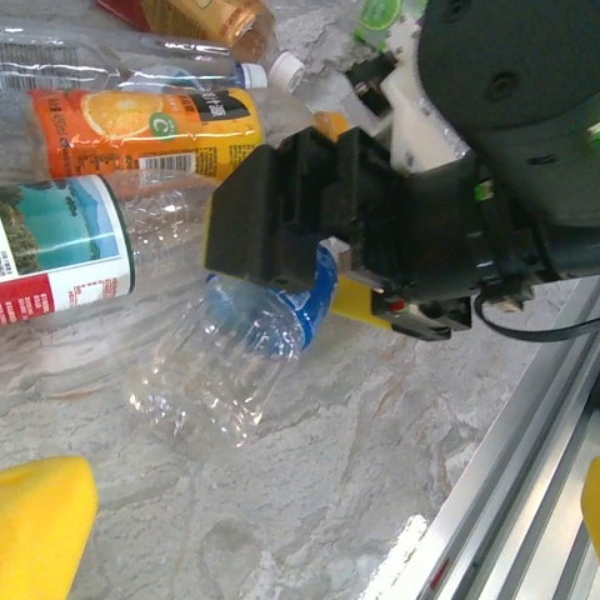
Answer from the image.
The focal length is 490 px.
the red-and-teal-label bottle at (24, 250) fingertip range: 7.1 inches.
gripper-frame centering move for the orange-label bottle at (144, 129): Left 4.2 inches / up 1.6 inches.
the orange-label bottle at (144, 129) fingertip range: 9.5 inches.
